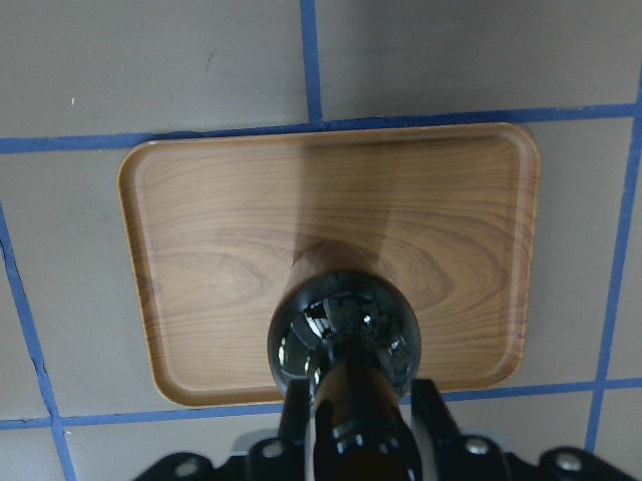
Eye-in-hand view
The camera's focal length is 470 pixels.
Query: Can you tell how far point column 410, row 65 is from the camera? Reply in plain English.
Result: Looking through the camera, point column 410, row 65 is about 13.0 inches away.
Query: What depth would a depth sensor at the camera report for point column 531, row 204? Reply in plain English.
Result: Looking through the camera, point column 531, row 204 is about 14.3 inches away.
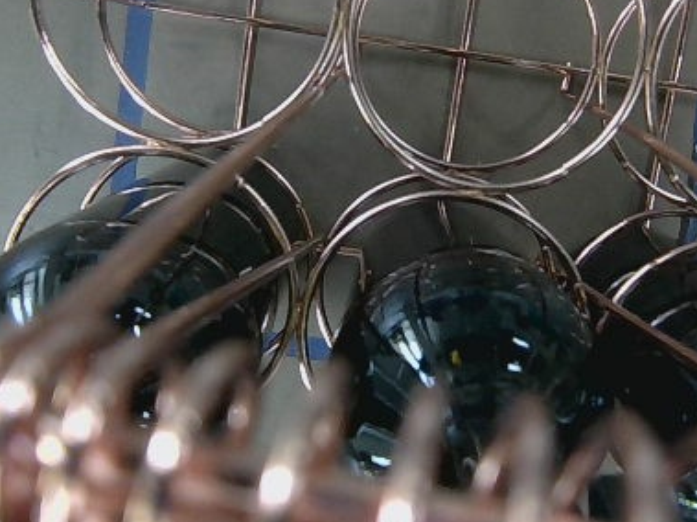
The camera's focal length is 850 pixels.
Query: Can you tell how far point column 359, row 337 is from the camera? Reply in plain English.
Result: Looking through the camera, point column 359, row 337 is about 8.5 inches away.
Query: What depth would a depth sensor at the camera report for point column 504, row 217? Reply in plain English.
Result: Looking through the camera, point column 504, row 217 is about 13.9 inches away.
